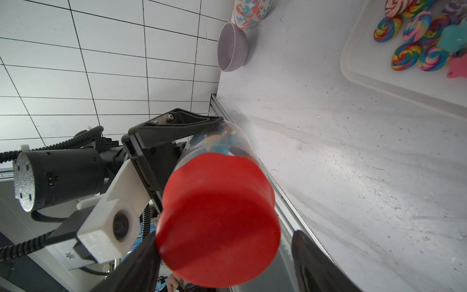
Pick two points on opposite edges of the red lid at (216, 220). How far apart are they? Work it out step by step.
Physical size ≈ 5.7 cm
Edges: (162, 212), (280, 230)
Size in the image = √((280 - 162)² + (230 - 212)²) = 119 px
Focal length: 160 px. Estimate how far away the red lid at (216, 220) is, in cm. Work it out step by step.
Depth = focal length × physical size / size in the image = 160 × 5.7 / 119 = 7.7 cm
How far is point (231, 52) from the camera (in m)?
0.492
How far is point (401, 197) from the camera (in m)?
0.205
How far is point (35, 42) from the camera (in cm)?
42.3
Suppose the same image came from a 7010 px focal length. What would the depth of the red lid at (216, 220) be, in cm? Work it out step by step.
Depth = focal length × physical size / size in the image = 7010 × 5.7 / 119 = 335.8 cm
